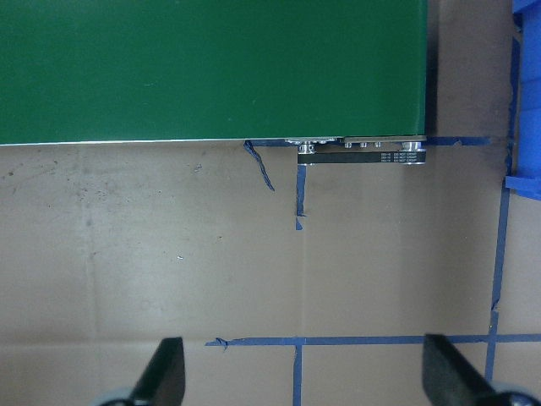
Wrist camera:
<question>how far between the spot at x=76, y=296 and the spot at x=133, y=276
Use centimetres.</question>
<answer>7.4 cm</answer>
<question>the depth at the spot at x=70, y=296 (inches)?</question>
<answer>18.3 in</answer>
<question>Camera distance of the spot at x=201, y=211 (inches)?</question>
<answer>17.9 in</answer>
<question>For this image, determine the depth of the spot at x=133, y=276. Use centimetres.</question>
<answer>46.4 cm</answer>
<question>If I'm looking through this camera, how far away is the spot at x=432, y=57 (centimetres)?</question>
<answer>43.4 cm</answer>
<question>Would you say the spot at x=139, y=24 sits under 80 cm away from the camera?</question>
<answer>Yes</answer>
